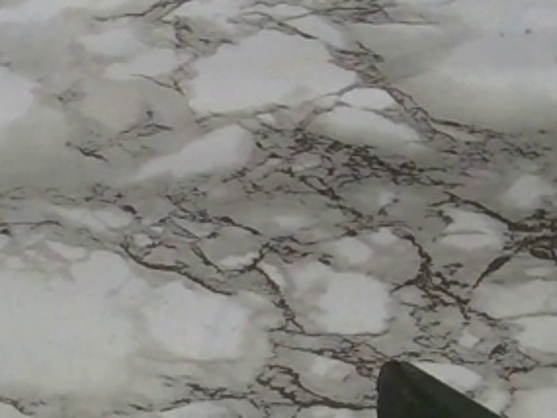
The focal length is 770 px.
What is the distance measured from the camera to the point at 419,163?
0.256m

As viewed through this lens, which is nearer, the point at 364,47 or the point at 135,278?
the point at 135,278

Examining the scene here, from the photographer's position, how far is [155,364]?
21.2 cm

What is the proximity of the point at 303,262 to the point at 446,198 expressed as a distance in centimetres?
5.1

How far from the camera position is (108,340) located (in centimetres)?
21.6

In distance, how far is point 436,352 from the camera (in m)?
0.215

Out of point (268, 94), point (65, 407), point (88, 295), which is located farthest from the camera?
point (268, 94)

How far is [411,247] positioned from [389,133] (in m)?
0.046

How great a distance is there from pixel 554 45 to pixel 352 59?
0.070 meters

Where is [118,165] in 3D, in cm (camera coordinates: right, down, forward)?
(-5.4, -1.5, 25.6)

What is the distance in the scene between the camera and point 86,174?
0.832 ft

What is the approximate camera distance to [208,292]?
0.743 feet

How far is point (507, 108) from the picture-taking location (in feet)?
0.887

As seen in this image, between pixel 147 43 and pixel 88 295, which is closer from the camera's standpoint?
pixel 88 295

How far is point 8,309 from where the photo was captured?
0.728 ft

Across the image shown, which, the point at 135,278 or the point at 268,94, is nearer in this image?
the point at 135,278

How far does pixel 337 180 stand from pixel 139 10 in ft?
0.369

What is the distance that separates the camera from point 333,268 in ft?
0.761

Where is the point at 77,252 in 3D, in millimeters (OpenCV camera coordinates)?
(-63, 14, 235)

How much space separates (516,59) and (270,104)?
3.45 inches

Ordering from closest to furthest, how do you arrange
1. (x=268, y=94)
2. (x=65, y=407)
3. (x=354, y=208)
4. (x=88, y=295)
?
(x=65, y=407) → (x=88, y=295) → (x=354, y=208) → (x=268, y=94)

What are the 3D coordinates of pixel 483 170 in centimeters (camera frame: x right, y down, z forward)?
(6.4, -1.1, 25.5)

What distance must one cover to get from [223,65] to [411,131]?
72mm
